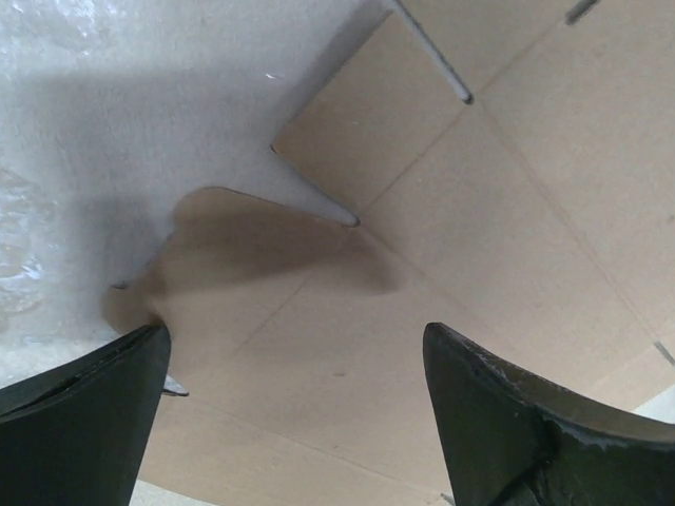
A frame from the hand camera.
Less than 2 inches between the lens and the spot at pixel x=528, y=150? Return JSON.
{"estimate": false}
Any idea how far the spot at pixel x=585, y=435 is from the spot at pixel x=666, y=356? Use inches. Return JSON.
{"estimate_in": 9.2}
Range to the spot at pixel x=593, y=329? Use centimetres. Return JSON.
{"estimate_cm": 21.5}
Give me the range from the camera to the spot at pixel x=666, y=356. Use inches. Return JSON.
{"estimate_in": 9.7}
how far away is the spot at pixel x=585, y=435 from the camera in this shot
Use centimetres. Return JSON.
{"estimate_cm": 6.3}
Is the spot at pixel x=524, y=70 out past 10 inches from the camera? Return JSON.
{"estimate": false}
